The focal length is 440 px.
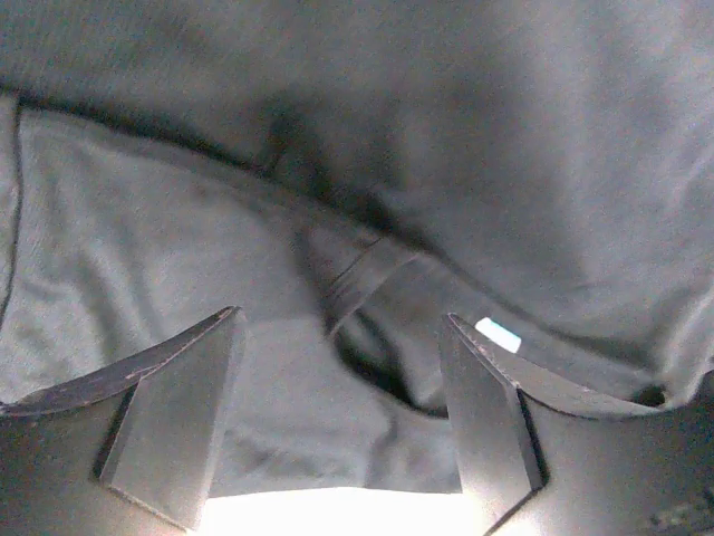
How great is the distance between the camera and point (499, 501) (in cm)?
8.4

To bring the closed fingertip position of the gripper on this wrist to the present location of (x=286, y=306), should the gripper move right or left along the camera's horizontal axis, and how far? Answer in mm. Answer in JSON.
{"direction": "left", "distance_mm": 26}

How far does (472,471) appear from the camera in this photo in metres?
0.104

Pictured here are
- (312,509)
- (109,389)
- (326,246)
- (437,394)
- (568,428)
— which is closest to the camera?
(568,428)

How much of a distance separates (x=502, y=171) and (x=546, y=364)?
0.424 feet

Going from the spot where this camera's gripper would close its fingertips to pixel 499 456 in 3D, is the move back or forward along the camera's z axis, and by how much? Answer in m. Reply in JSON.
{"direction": "back", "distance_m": 0.065}

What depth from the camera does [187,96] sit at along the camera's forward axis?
0.143 metres

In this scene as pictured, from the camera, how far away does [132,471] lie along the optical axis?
0.078 metres

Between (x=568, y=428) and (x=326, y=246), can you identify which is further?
(x=326, y=246)

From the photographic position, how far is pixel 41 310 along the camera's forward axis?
17.6cm

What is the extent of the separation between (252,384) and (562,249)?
16.4 centimetres

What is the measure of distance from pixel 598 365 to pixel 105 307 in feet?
0.872

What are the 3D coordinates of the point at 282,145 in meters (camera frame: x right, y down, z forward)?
(-0.027, -0.045, 0.157)

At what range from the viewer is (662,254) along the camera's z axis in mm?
220

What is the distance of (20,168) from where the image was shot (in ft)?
0.479

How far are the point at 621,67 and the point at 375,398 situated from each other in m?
0.188

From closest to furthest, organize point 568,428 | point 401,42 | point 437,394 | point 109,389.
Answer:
1. point 568,428
2. point 109,389
3. point 401,42
4. point 437,394

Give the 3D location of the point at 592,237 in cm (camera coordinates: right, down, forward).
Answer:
(11.2, -1.6, 20.6)

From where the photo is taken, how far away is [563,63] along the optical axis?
0.159 meters

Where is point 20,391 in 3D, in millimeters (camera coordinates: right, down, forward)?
(-152, 54, 195)

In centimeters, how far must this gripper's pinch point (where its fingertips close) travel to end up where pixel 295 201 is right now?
5.2

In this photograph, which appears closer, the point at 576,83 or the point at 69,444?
the point at 69,444

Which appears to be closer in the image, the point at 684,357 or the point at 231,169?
the point at 231,169

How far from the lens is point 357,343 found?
0.708 feet

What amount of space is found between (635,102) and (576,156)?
2.9 cm

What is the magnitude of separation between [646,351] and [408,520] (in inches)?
7.96

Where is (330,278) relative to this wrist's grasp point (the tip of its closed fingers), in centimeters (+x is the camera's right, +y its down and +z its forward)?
(-0.5, -1.4, 4.3)
